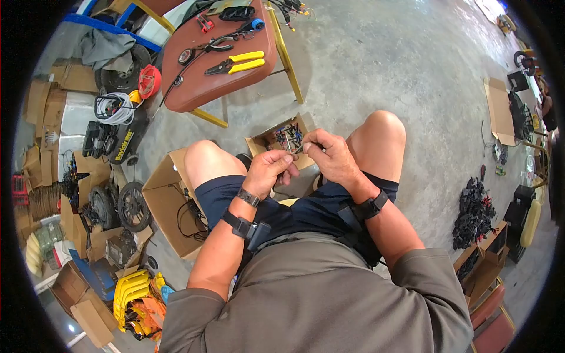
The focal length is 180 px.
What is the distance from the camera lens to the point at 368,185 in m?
0.333

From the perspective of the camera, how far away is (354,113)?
0.752m

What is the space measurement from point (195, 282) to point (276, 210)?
0.926 feet

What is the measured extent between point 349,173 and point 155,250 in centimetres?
163.5

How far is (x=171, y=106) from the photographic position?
443 mm

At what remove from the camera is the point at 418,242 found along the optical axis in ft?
0.933

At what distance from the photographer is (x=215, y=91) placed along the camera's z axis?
0.414 m

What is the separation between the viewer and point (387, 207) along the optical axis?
1.046 ft

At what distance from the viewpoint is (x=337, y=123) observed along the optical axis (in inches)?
30.76

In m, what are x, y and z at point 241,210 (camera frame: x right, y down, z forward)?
(-0.091, 0.061, 0.349)

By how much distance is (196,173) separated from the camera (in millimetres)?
419

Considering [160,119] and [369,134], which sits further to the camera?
[160,119]

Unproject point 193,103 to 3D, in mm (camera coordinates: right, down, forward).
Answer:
(-270, -221, 438)

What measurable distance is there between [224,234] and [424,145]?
0.934 metres

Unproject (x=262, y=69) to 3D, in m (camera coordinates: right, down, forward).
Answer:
(-0.060, -0.268, 0.381)

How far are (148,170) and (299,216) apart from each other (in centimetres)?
118.9

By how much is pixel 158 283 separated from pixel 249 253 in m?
1.626

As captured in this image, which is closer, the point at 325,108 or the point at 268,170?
the point at 268,170

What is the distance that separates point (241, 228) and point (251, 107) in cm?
68.1

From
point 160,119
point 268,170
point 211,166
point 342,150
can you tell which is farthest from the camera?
point 160,119

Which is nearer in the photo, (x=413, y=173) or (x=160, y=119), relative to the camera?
(x=413, y=173)

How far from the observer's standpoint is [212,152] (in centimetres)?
42.7

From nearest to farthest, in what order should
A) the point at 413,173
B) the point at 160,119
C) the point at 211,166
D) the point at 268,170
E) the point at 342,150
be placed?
the point at 342,150
the point at 268,170
the point at 211,166
the point at 413,173
the point at 160,119
